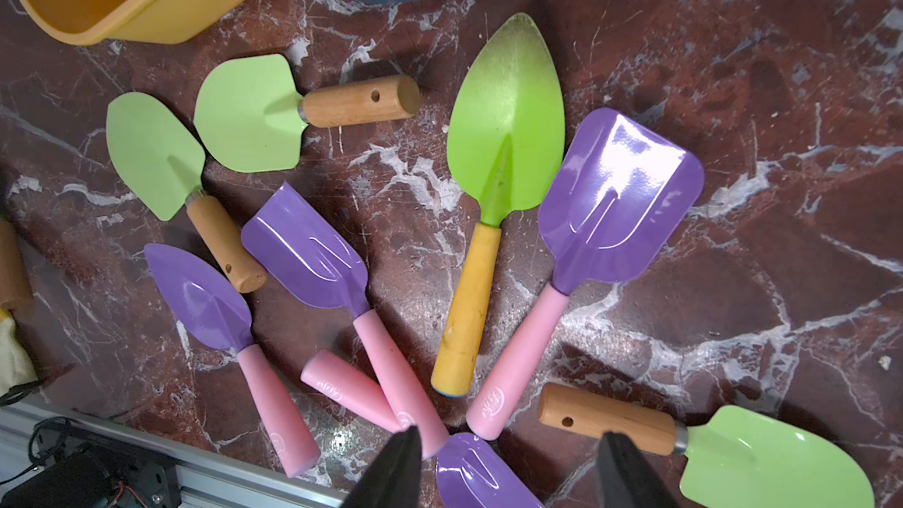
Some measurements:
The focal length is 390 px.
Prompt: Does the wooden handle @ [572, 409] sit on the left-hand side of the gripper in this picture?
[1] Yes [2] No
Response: [2] No

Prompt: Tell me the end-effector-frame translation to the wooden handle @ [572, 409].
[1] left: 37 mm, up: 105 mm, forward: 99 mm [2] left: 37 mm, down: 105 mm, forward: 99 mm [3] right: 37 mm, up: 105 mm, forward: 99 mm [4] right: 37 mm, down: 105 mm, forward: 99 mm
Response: [4] right: 37 mm, down: 105 mm, forward: 99 mm

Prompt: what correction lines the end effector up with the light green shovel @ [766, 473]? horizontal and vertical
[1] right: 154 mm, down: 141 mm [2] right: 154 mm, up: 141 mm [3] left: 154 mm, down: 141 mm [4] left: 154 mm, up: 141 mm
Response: [1] right: 154 mm, down: 141 mm

